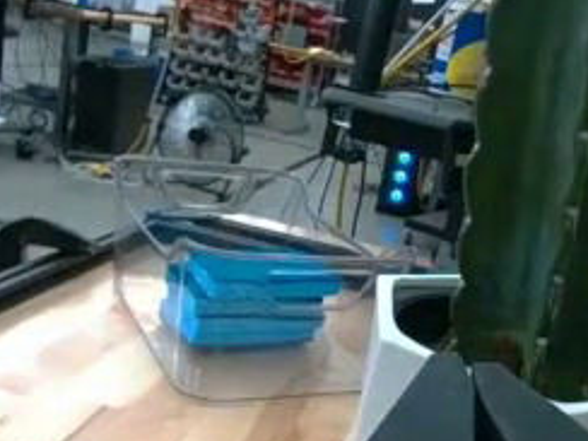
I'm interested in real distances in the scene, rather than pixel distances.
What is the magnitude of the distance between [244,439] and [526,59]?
0.956 feet

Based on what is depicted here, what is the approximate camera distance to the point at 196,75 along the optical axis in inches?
168.59

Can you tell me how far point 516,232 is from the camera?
0.966 feet

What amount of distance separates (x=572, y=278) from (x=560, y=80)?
75mm

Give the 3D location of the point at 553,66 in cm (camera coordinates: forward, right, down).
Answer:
(27.3, 9.3, -5.6)

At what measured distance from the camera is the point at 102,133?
398.5cm

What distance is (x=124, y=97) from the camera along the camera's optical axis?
3944mm

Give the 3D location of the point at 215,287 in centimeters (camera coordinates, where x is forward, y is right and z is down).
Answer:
(56.2, -5.3, 4.8)

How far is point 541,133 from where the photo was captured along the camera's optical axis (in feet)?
0.92

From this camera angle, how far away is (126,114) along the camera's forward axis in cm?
397.8

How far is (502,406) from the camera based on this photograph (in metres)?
0.09

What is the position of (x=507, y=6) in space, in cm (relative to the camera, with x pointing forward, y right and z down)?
(27.3, 7.6, -7.6)

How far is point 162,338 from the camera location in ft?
1.89

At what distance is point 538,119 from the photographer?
11.03 inches
